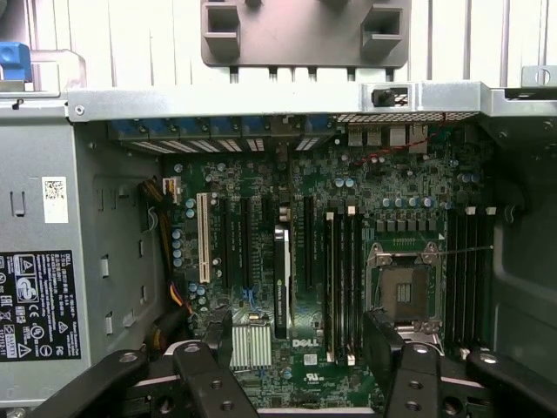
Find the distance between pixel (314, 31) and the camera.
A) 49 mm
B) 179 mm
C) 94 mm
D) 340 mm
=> D) 340 mm
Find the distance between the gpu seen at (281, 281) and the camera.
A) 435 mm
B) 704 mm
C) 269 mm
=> C) 269 mm
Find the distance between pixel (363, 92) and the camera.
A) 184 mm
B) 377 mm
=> A) 184 mm
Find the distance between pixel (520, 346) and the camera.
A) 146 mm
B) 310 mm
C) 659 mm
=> B) 310 mm
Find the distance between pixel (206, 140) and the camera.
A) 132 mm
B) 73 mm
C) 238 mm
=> C) 238 mm
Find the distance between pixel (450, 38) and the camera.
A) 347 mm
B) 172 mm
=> A) 347 mm
